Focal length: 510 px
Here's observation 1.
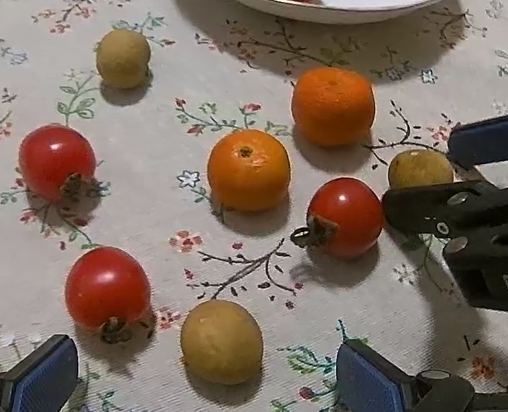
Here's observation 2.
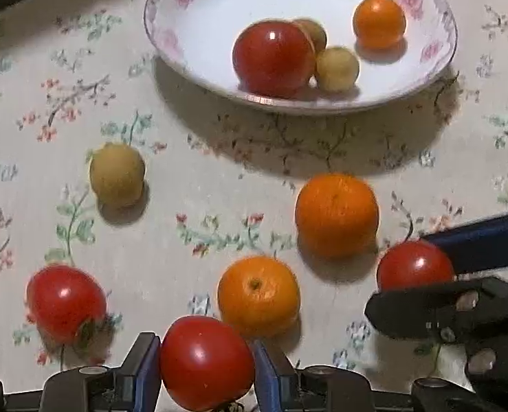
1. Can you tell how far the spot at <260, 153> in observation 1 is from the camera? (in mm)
190
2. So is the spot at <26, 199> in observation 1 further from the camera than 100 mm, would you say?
Yep
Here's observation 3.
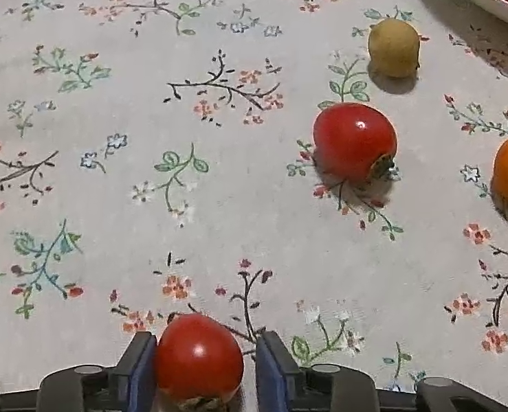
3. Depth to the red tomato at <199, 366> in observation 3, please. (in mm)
135
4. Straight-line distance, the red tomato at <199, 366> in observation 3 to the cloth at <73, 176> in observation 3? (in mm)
117
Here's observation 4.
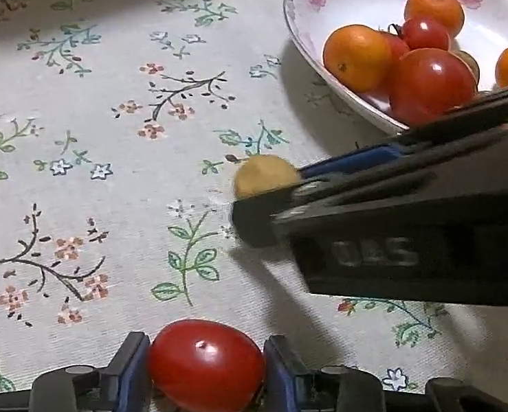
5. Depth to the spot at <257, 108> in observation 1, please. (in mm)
234
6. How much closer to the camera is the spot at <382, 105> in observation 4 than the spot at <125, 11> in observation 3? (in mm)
54
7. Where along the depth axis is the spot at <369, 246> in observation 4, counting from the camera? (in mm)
100
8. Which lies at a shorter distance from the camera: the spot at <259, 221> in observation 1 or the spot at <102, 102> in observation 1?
spot at <259, 221> in observation 1
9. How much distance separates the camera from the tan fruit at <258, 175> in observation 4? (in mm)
189
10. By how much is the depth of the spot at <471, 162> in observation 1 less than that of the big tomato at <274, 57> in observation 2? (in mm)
42
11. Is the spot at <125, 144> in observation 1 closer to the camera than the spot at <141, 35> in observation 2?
Yep
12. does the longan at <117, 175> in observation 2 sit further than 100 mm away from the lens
Yep
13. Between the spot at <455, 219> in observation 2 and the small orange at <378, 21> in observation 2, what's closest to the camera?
spot at <455, 219> in observation 2
